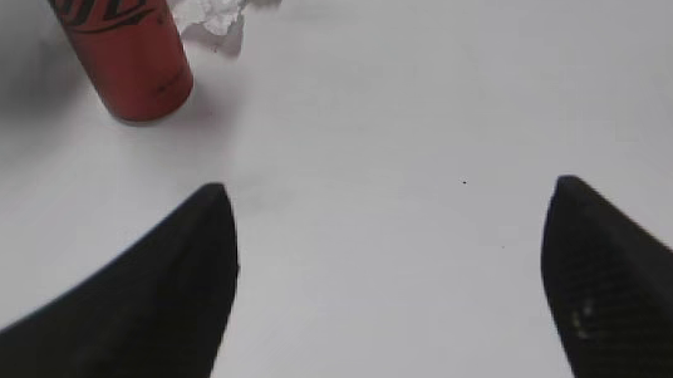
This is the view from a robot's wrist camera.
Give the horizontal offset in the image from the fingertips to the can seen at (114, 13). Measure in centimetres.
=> Something like 13.7 cm left.
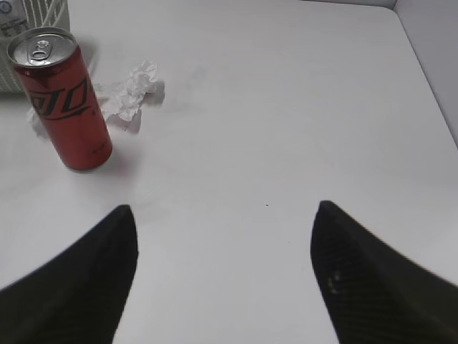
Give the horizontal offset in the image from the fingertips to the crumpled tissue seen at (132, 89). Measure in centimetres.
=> Something like 11.3 cm left.
